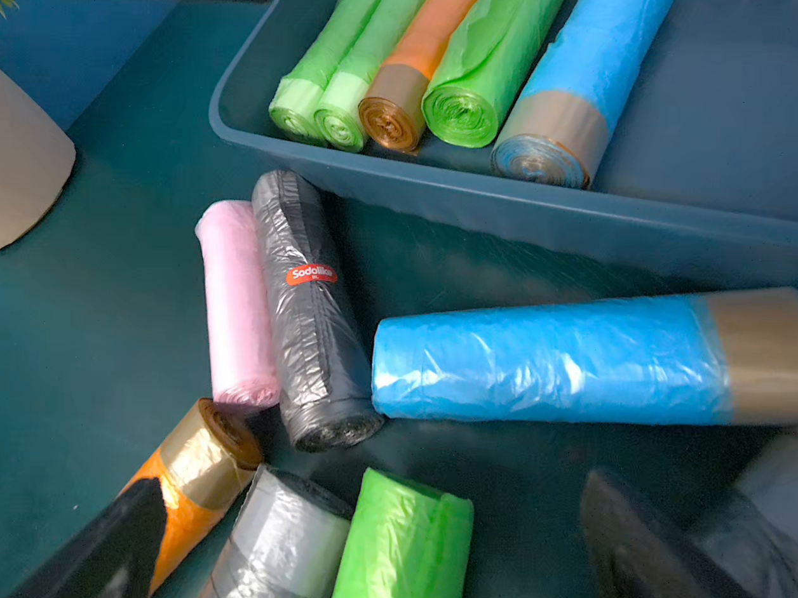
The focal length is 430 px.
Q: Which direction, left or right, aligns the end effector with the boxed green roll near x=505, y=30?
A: Confirmed: right.
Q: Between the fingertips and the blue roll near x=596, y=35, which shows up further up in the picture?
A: In the picture, the blue roll near x=596, y=35 appears further up.
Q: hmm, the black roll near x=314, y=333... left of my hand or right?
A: Should be left.
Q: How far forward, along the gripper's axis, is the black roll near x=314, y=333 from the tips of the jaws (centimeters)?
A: About 10.9 centimeters.
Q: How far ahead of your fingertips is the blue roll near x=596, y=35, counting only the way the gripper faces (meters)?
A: 0.174 meters or so.
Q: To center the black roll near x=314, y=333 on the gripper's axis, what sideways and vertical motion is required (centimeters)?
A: You'd move 2.5 centimeters left and 3.0 centimeters down.
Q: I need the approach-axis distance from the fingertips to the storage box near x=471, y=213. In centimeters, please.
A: About 13.3 centimeters, forward only.
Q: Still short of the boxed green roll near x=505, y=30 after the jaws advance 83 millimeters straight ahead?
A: yes
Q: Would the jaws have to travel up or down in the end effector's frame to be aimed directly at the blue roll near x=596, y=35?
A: It's up.
